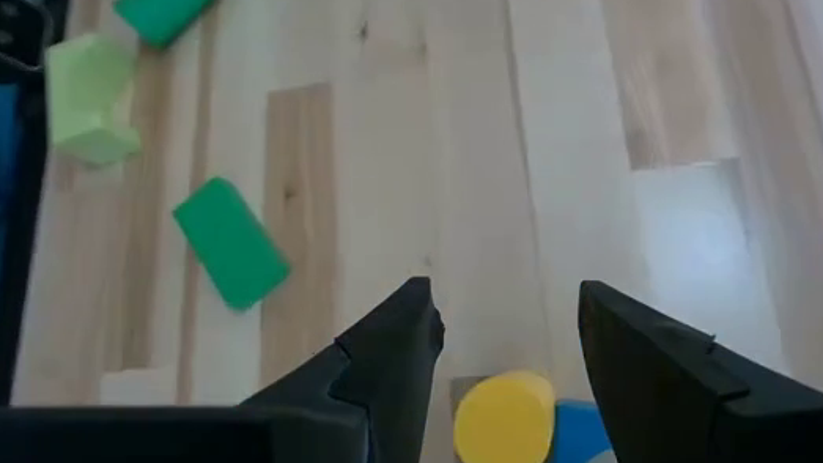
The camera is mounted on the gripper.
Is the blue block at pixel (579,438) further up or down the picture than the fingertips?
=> down
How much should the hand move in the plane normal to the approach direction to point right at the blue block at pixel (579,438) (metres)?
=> 0.029 metres to the right, 0.076 metres down
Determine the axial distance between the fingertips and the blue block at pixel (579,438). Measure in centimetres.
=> 3.9 centimetres
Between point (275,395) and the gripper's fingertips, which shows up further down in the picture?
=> point (275,395)
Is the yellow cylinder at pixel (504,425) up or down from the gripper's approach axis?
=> down
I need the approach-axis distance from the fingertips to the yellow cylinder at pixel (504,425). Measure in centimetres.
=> 2.3 centimetres
